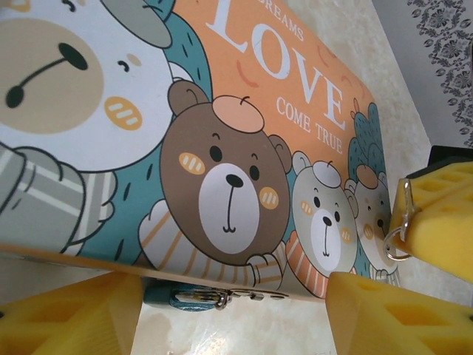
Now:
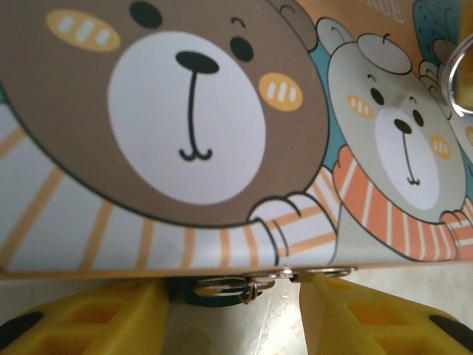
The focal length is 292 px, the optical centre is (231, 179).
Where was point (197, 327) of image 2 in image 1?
[163, 314]
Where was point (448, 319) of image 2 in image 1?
on the gripper
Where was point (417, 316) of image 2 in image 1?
on the gripper
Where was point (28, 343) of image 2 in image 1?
on the gripper
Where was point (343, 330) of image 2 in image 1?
on the gripper
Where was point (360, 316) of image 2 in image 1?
on the gripper
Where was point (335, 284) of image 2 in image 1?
on the gripper
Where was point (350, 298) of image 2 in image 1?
on the gripper
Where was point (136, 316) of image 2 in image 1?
on the gripper
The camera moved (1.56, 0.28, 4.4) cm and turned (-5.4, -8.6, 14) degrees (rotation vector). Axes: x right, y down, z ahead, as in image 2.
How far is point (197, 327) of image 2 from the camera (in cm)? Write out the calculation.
In image 1: (163, 314)
Lens distortion: small
Corrected for the turn = (163, 314) rotated by (5.4, 8.6, -14) degrees = (239, 287)
Disparity in x = 239 - 197 = 42 px
Pixels from centre = 239 - 231 = 8 px
Depth = (focal length * move right - pixels from centre * move ahead) / disparity = (292 * 1.56 - 8 * 4.4) / 42 = (455.52 - 35.2) / 42 = 420.32 / 42 = 10.0 cm
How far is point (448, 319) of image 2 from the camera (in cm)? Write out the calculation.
In image 1: it moves with the camera, so can't triangulate
Depth: about 6.3 cm
